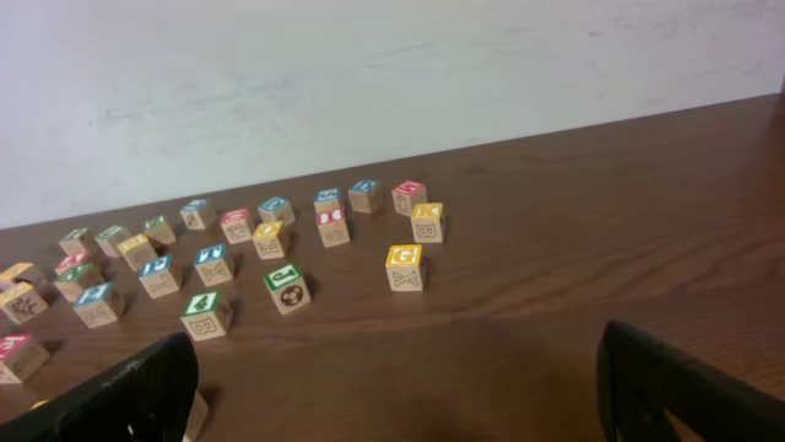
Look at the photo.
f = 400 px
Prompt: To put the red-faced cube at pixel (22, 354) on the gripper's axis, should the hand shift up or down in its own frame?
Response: Down

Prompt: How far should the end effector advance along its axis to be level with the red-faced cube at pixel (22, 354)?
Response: 19.4 centimetres

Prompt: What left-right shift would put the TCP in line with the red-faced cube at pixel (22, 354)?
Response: Left: 32.5 centimetres

